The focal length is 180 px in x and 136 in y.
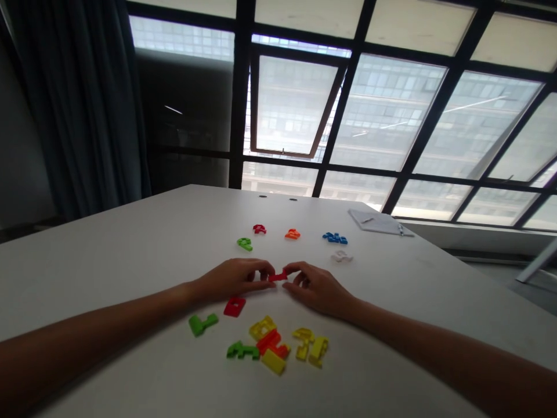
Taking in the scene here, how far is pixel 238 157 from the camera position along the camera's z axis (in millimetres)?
1649

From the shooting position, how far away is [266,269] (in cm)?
35.5

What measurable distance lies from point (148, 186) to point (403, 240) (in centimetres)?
207.8

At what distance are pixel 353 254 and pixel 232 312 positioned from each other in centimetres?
38.2

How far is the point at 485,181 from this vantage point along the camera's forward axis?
1.835 meters

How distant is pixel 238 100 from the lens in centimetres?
142.6

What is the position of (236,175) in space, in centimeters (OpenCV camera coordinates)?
(-39.1, -41.3, 171.6)

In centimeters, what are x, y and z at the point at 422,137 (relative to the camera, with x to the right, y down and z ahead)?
(124.3, -82.0, 152.8)

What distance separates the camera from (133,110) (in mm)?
1335

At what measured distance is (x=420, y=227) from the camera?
1899mm

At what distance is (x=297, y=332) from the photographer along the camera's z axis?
27.0cm

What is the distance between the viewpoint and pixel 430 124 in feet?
4.909

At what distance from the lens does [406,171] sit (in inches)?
66.35

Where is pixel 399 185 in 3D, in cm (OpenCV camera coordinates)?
(121.8, -31.2, 179.6)
